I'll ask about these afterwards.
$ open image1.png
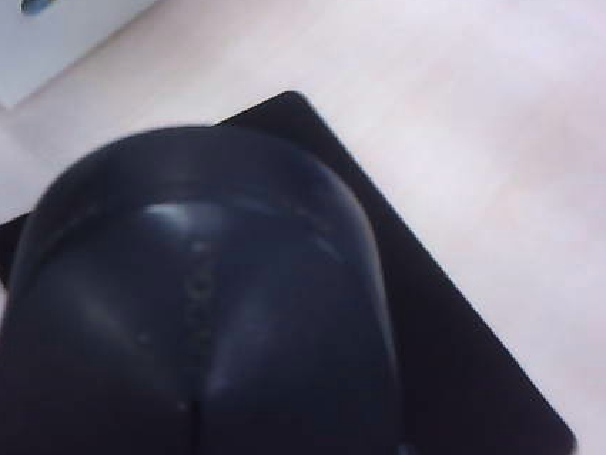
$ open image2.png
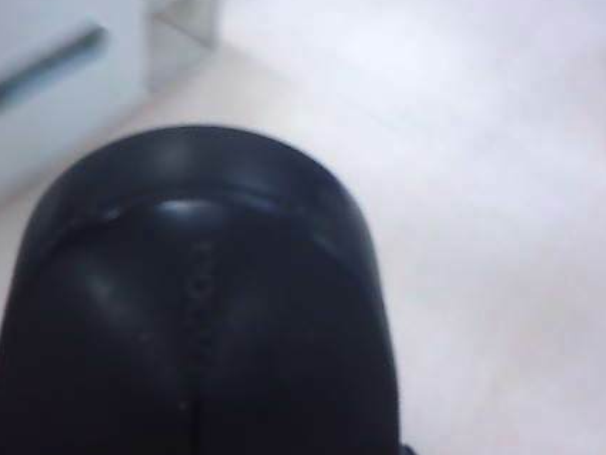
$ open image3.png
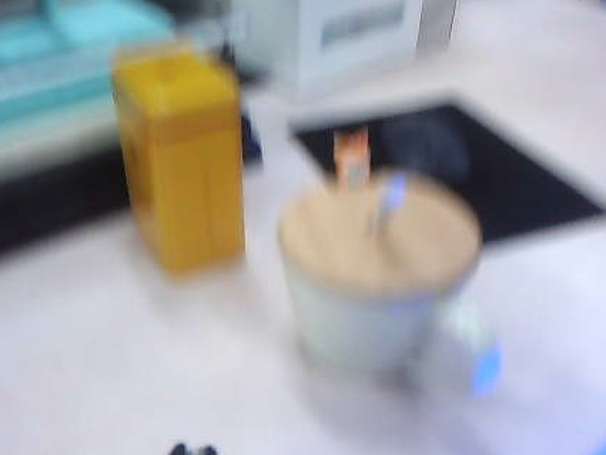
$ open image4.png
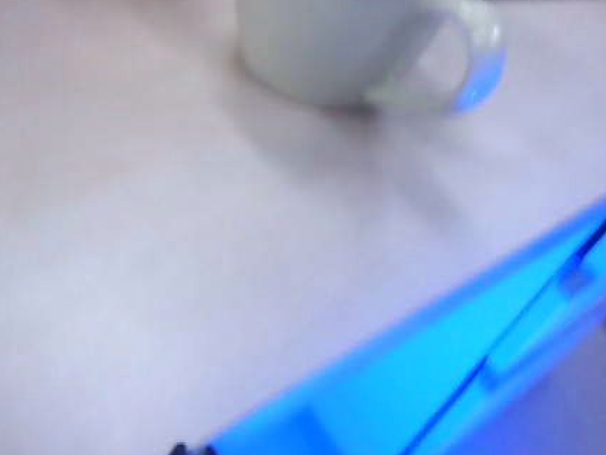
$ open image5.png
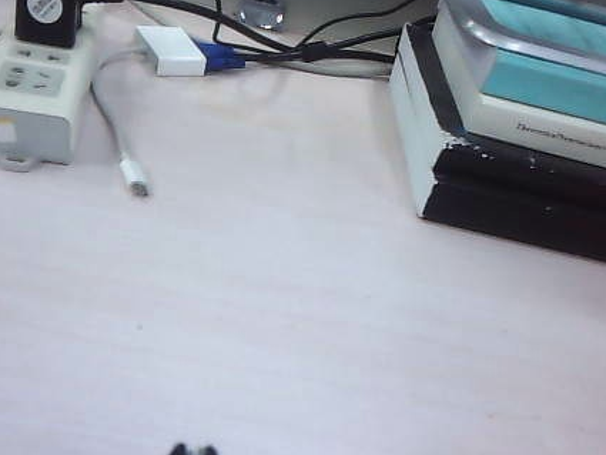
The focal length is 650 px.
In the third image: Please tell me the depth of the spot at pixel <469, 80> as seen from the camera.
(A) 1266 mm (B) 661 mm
B

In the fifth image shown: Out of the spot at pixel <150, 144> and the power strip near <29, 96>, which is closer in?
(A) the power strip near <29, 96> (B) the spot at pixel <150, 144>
A

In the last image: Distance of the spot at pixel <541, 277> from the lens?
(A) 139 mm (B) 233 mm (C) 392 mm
C

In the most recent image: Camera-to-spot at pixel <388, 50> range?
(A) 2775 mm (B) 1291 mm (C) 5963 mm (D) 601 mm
D

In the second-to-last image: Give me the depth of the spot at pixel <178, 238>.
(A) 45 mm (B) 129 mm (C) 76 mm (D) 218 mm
D

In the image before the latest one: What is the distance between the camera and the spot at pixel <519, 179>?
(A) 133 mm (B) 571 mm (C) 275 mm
C

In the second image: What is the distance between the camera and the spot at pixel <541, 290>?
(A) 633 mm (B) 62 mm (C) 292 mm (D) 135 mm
C

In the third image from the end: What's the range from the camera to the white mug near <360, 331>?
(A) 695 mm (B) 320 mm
B

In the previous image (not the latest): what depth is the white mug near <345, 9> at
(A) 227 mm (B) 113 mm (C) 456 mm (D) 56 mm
A

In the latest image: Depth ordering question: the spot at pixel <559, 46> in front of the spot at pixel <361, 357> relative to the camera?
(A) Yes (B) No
B

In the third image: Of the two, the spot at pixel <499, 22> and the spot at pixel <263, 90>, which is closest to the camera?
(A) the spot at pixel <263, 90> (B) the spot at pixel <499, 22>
A

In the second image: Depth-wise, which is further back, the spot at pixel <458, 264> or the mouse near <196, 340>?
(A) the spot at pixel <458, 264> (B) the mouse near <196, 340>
A

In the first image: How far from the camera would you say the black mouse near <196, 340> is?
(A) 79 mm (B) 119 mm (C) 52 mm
A

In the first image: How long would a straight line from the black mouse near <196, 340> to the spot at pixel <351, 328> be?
21 mm

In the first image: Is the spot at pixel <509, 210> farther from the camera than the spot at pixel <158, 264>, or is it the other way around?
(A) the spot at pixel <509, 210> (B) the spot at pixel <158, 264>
A

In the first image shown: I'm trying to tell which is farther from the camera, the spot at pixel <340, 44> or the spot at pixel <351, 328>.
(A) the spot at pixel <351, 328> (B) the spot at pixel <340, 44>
B

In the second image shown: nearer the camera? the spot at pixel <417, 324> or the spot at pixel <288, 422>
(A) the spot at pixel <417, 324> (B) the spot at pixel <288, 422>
B

